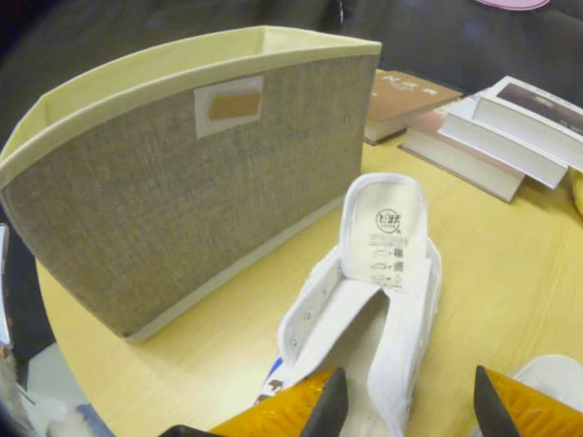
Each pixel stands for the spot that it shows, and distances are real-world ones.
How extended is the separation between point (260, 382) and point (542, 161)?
1.235 ft

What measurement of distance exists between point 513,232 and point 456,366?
189mm

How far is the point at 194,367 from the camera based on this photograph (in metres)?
0.186

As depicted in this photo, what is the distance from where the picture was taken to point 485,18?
23.07 inches

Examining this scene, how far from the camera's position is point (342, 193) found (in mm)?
305

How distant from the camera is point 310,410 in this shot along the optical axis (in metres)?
0.101

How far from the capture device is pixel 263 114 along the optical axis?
0.590 ft

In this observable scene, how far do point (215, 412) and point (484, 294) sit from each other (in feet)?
0.761

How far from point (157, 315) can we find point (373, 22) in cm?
106.4

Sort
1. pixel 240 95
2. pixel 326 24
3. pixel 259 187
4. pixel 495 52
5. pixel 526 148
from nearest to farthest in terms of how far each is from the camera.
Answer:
pixel 240 95, pixel 259 187, pixel 526 148, pixel 495 52, pixel 326 24

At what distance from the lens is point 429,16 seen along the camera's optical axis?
27.63 inches

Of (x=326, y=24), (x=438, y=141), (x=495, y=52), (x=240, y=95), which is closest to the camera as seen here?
(x=240, y=95)

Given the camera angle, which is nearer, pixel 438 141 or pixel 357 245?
pixel 357 245

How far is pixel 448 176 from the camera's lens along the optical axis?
0.344 meters

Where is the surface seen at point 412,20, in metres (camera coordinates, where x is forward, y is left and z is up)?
(0.744, -0.273, 0.708)

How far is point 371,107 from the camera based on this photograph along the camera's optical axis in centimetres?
40.6

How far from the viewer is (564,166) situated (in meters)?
0.253

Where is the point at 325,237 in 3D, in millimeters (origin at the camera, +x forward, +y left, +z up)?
(270, -29, -19)

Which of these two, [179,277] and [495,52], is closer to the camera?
[179,277]

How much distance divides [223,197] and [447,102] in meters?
0.468

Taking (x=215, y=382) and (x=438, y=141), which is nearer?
(x=215, y=382)

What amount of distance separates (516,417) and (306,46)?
32.6 centimetres

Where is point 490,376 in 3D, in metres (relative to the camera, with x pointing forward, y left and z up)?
(0.104, -0.083, -0.083)
